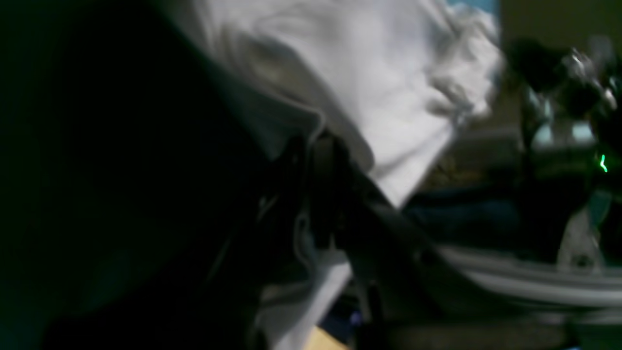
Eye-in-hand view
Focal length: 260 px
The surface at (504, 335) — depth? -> 4.2 cm
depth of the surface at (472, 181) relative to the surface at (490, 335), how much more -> 88.1 cm
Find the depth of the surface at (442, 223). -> 88.6 cm
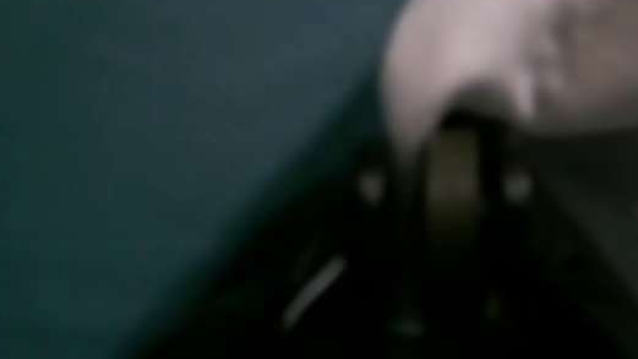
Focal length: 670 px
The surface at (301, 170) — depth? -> 14.8 cm
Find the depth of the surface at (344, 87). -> 15.0 cm
